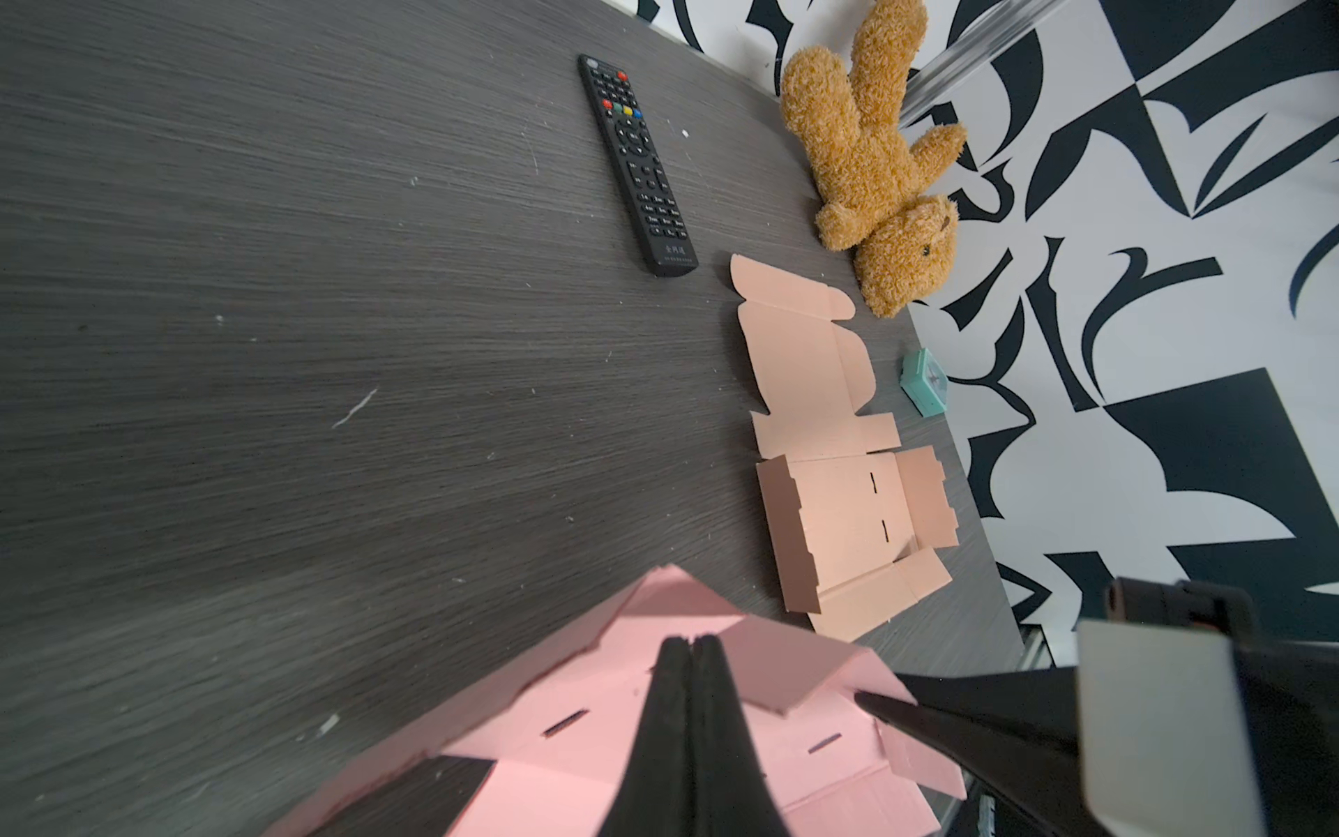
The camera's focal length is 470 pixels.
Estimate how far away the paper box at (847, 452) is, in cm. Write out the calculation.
Physical span ~ 31.4 cm
Edge pixels: (812, 280), (883, 622)
Span in pixels = sqrt((883 - 812)**2 + (622 - 280)**2) = 349 px
Depth = focal length * physical span / span in pixels = 470 * 31.4 / 349 = 42.3 cm
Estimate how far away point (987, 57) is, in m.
0.639
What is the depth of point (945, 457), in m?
0.613
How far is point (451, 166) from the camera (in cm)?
27.3
